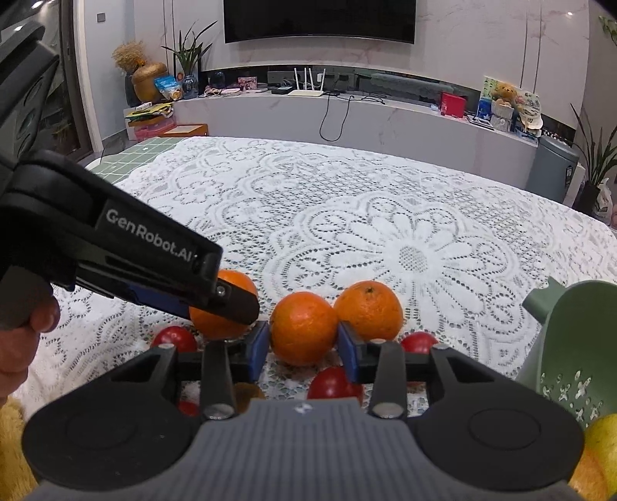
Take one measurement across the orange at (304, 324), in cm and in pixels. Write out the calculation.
Real span ~ 3.9 cm
Edges: (304, 291), (304, 365)
Apparent span = 365 - 291 = 74 px
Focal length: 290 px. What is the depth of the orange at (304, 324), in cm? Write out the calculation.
Depth = focal length * real span / apparent span = 290 * 3.9 / 74 = 15.3 cm
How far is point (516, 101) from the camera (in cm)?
117.4
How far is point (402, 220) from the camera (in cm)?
29.7
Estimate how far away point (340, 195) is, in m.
0.341
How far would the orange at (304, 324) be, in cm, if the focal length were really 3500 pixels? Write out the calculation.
Depth = focal length * real span / apparent span = 3500 * 3.9 / 74 = 184.5 cm
